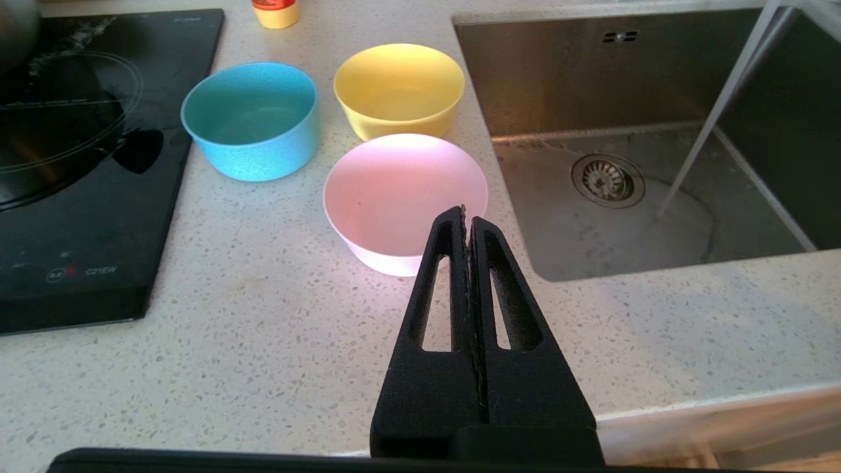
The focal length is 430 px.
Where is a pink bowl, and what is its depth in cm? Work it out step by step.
Location: (404, 176)
Edges: (347, 244), (456, 146)
Span in the image = sqrt((456 - 347)**2 + (244 - 146)**2) = 147 px
True span ~ 11.7 cm
Depth = focal length * true span / span in the image = 430 * 11.7 / 147 = 34.2 cm
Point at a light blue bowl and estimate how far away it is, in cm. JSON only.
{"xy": [250, 109], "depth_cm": 41.7}
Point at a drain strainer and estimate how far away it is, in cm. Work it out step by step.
Location: (608, 181)
Edges: (573, 180), (643, 180)
Span in the image = 643 - 573 = 70 px
True span ~ 11.8 cm
Depth = focal length * true span / span in the image = 430 * 11.8 / 70 = 72.5 cm
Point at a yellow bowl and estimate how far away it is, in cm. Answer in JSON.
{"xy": [398, 84], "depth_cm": 45.0}
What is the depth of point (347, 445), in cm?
26.2
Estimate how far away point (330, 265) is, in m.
0.338
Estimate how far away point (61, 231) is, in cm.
34.5
